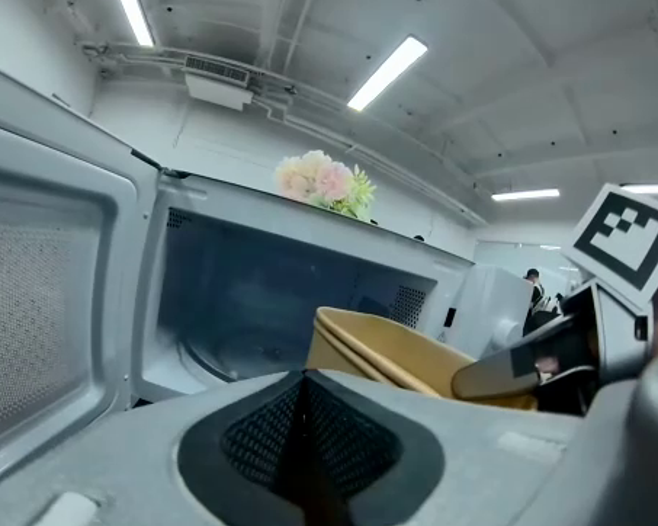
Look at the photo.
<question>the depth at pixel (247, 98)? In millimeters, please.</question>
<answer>2583 mm.</answer>
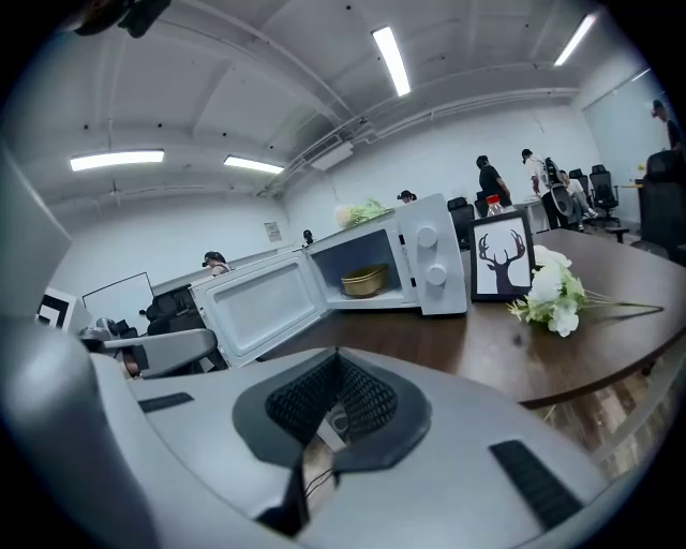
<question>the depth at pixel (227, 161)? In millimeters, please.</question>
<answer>2040 mm.</answer>
